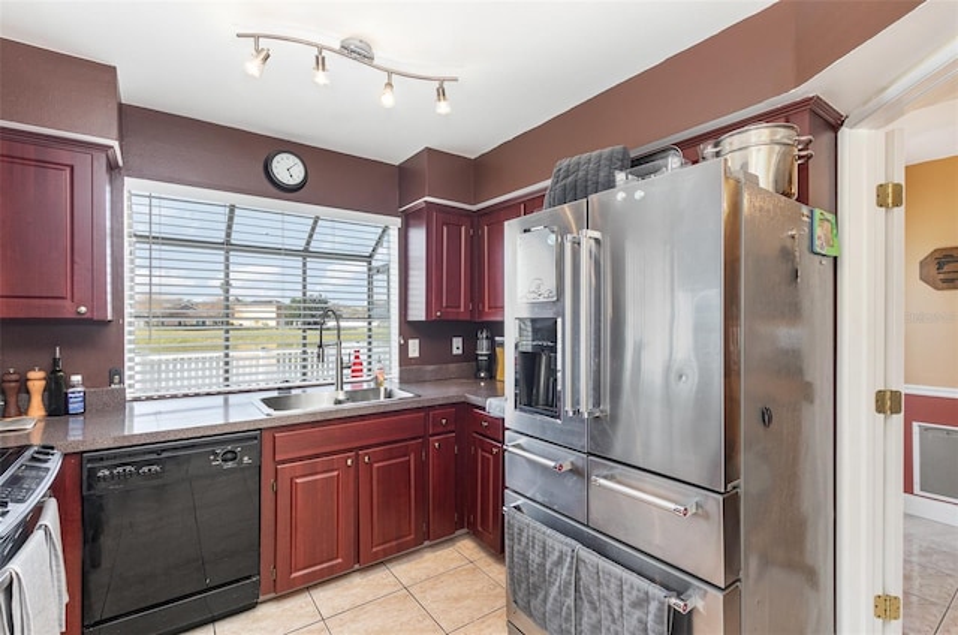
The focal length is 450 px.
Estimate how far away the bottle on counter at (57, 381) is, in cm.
217.8
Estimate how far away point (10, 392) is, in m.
2.10
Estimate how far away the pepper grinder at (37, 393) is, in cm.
213.1
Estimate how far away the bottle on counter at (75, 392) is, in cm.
221.6
